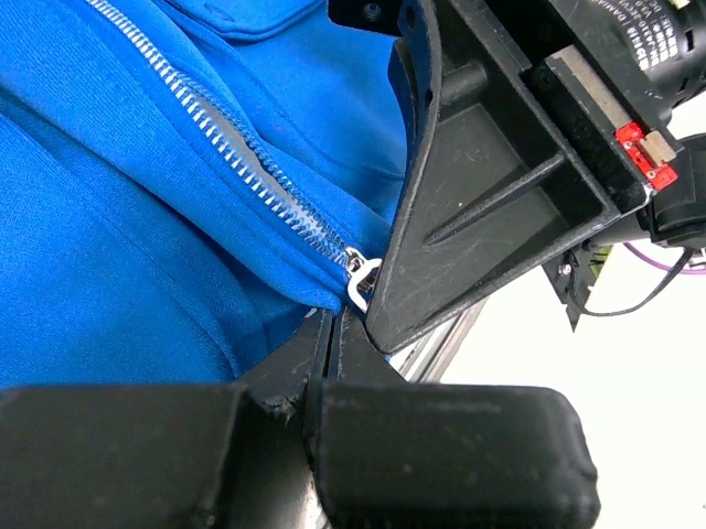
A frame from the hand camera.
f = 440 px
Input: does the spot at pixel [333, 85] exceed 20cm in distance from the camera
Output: yes
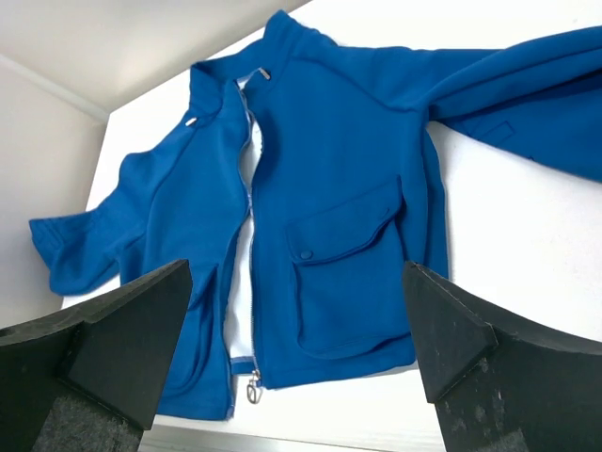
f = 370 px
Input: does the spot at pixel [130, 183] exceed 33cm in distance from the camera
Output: yes
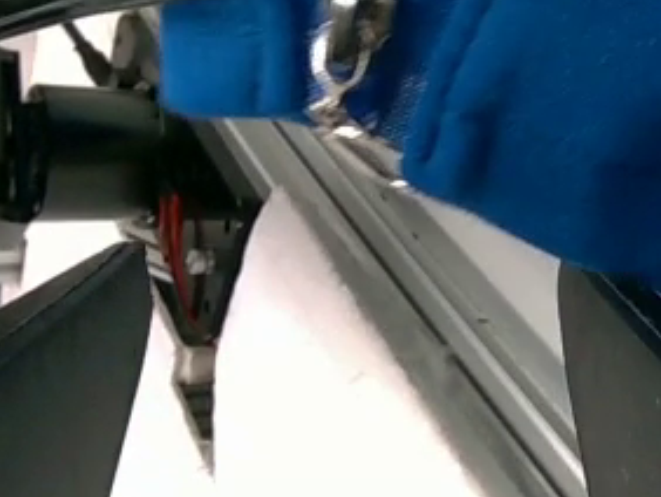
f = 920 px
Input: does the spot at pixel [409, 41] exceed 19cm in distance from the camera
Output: no
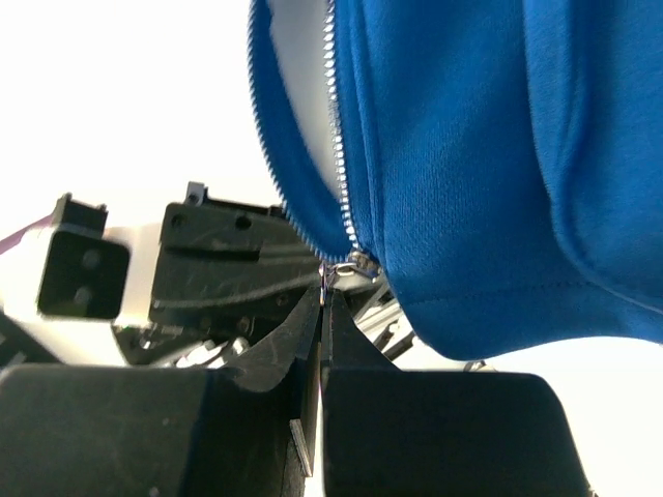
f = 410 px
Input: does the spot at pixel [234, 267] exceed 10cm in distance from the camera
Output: yes
